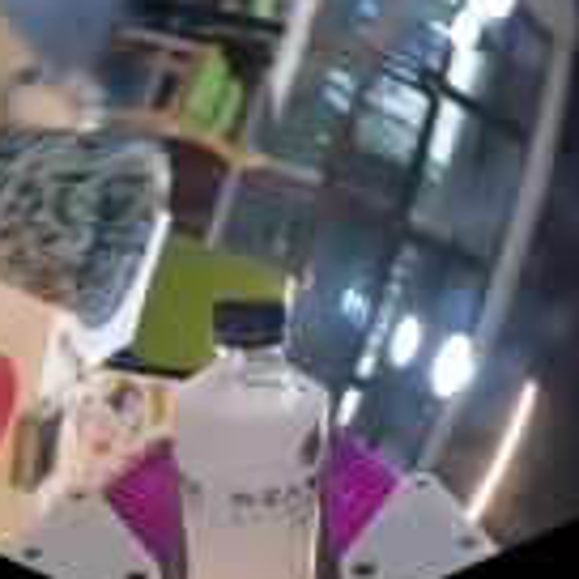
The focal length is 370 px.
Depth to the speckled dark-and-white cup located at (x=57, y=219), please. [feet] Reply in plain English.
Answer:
The picture puts the speckled dark-and-white cup located at (x=57, y=219) at a depth of 0.4 ft.
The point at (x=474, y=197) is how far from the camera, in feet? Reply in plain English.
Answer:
The point at (x=474, y=197) appears at a camera distance of 9.8 ft.
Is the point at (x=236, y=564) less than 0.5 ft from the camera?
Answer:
Yes.
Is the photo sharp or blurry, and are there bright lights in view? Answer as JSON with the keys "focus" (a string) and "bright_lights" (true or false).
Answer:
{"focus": "blurry", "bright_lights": true}
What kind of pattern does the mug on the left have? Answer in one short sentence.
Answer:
The mug has dark green speckles on a pale background.
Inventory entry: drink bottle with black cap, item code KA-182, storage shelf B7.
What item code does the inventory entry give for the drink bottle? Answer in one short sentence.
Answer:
The item code is KA-182.
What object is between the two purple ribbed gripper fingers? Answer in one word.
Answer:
Bottle
